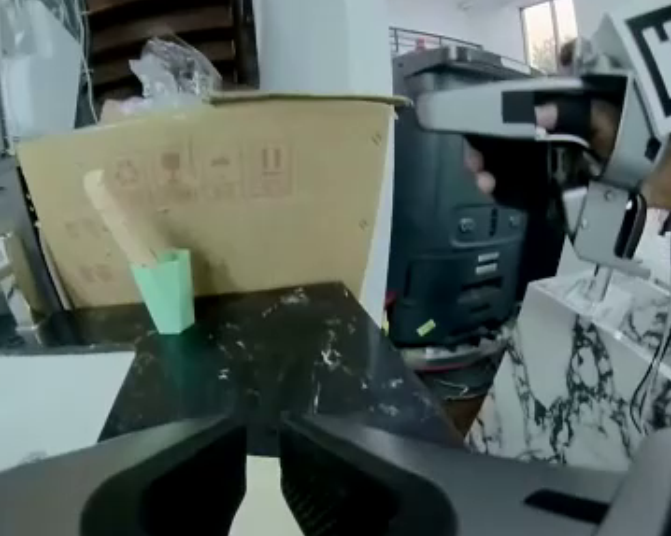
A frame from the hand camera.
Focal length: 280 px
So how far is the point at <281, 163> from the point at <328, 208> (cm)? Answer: About 9.2 centimetres
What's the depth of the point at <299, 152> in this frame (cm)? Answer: About 33.8 centimetres
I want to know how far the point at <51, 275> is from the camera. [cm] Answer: About 29.9 centimetres
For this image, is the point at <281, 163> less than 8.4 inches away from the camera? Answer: No
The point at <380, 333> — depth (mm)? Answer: About 335 millimetres
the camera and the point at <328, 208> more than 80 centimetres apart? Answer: No
